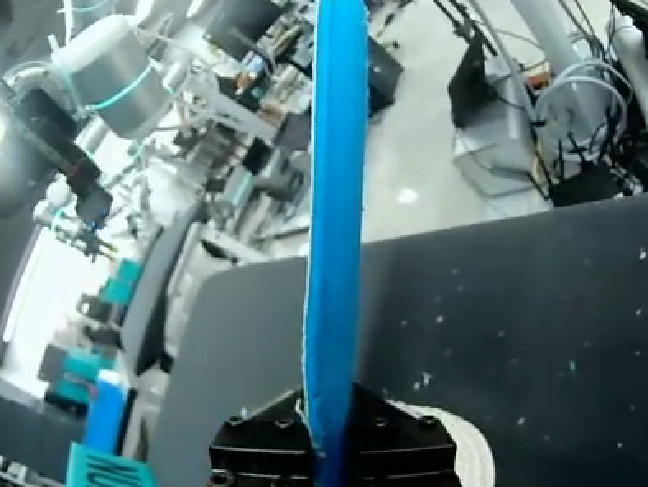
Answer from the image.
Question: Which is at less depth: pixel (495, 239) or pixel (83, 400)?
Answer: pixel (495, 239)

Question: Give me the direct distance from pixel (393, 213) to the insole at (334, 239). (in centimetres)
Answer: 149.5

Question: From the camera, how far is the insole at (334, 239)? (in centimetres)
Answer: 6.9

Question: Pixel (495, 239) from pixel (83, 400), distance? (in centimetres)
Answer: 190.1

